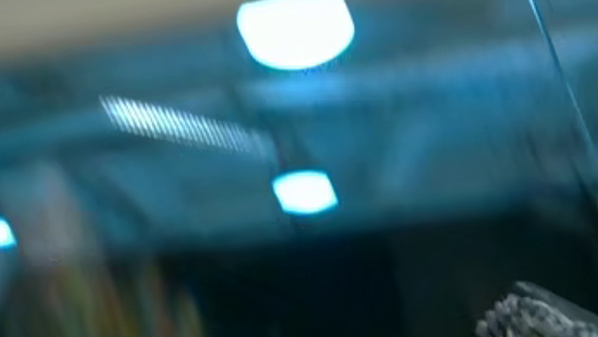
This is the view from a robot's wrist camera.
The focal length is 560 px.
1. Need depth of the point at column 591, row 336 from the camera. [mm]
Estimated at 80mm.
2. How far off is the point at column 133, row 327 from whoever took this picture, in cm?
The depth is 198.7cm.
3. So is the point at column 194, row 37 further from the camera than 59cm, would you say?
Yep
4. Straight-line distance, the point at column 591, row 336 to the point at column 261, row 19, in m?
approx 1.225m
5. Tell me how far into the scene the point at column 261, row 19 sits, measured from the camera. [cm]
It's 124.7cm away.
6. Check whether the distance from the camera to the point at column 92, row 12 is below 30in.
Nope
